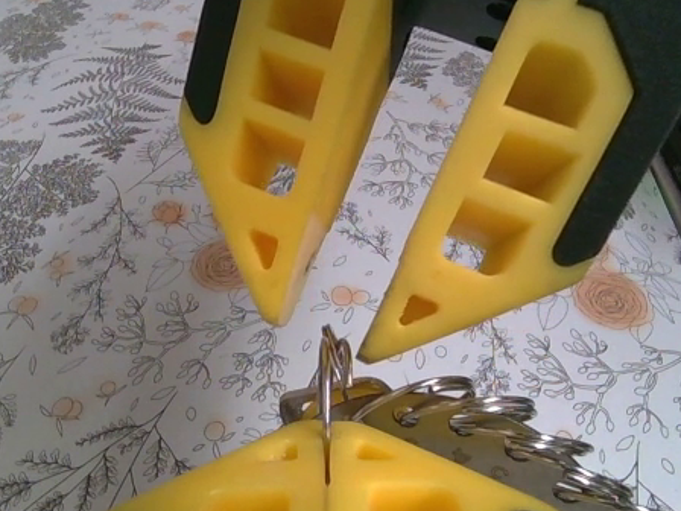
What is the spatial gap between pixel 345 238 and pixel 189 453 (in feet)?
0.476

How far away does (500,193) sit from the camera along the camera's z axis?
88 millimetres

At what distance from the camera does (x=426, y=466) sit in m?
0.076

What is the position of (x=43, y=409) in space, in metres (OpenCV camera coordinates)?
(-0.132, 0.068, 0.258)

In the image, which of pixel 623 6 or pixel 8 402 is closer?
pixel 623 6

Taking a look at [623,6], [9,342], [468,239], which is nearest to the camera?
[623,6]

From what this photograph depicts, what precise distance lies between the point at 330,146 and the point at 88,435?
0.213 m

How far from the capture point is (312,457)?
0.079 m

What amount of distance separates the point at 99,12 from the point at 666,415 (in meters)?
0.533

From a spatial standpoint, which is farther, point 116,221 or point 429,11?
point 116,221

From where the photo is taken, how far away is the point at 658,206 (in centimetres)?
36.5

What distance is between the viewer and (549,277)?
91 millimetres

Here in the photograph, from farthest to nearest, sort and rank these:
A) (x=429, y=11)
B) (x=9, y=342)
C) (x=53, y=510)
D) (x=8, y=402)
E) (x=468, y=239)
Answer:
(x=9, y=342)
(x=8, y=402)
(x=53, y=510)
(x=429, y=11)
(x=468, y=239)

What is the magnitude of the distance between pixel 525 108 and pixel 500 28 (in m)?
0.040

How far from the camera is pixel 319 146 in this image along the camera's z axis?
0.092m

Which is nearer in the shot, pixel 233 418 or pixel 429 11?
pixel 429 11

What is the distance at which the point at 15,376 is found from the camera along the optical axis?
268mm

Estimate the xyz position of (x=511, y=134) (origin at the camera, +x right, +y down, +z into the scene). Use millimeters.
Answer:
(25, -18, 86)

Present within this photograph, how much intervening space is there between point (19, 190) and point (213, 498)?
1.132 feet

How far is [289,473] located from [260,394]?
19.9 centimetres

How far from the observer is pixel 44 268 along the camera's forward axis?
314mm

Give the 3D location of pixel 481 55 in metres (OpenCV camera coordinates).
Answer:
(0.115, -0.165, 0.485)

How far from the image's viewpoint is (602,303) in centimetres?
31.2
